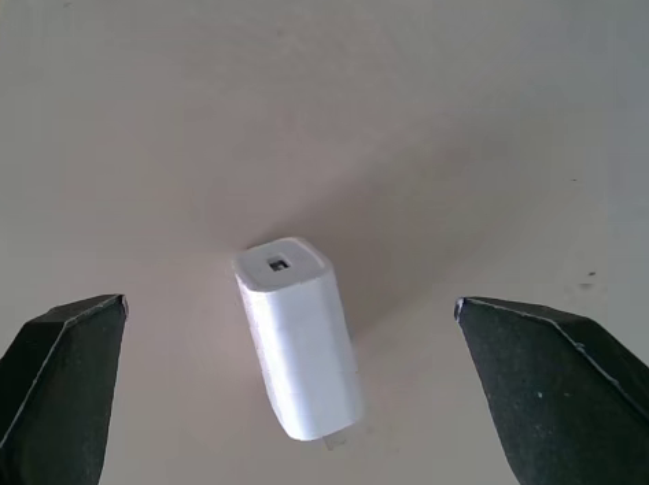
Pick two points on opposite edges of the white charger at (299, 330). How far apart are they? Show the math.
Physical size ≈ 6.0 cm
Endpoints: (275, 240), (328, 434)
Size in the image = sqrt((328 - 275)^2 + (434 - 240)^2) = 201 px
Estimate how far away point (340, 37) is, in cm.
16.2
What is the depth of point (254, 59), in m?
0.157
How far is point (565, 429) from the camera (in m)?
0.074
